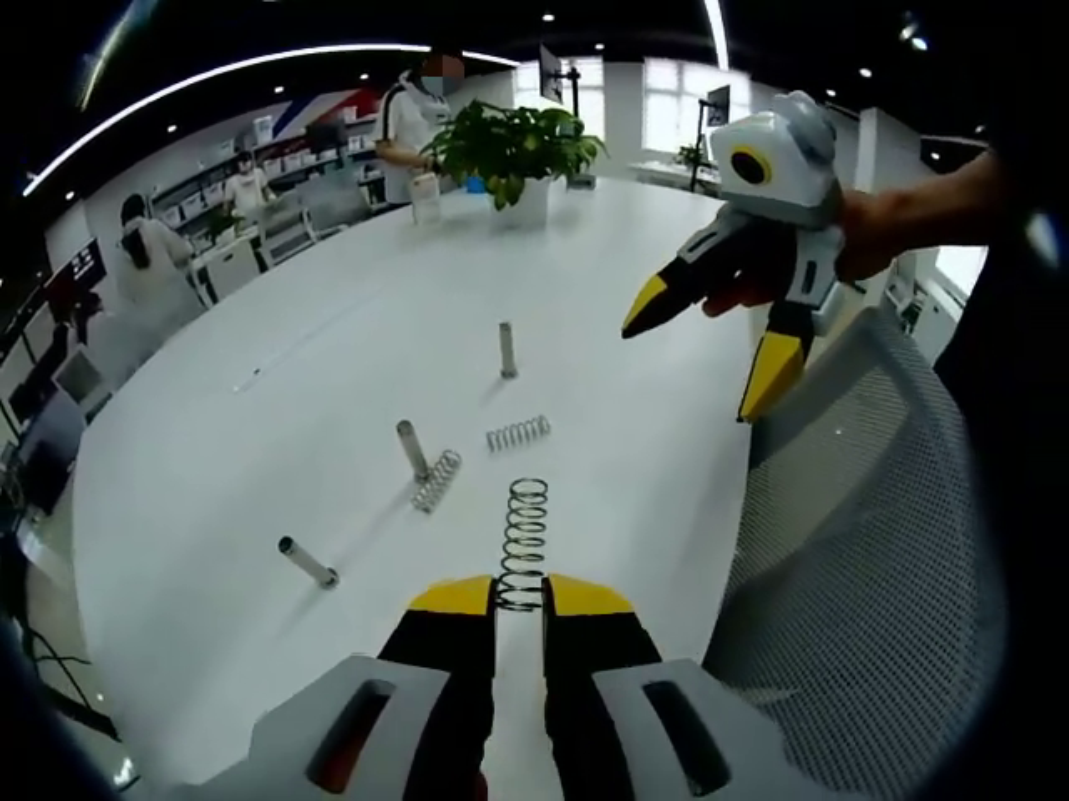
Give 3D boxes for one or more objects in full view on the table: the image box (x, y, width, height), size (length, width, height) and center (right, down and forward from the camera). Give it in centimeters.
1. metal pin: [277, 537, 62, 52], [1.4, 0.9, 5.9], [-14.1, 10.6, 17.5] cm
2. metal pin: [396, 421, 35, 63], [1.1, 1.0, 5.8], [-8.6, 4.1, 24.3] cm

